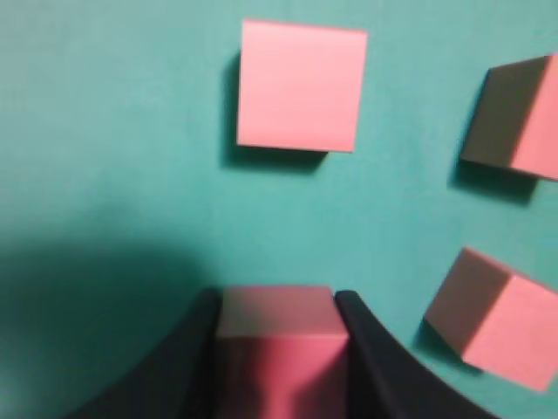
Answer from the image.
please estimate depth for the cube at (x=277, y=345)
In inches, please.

3.7 in

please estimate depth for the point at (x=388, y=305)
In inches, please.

6.4 in

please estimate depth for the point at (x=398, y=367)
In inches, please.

3.0 in

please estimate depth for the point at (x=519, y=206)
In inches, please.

6.2 in

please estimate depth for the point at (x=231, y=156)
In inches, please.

5.8 in

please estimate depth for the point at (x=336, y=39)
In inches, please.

4.4 in

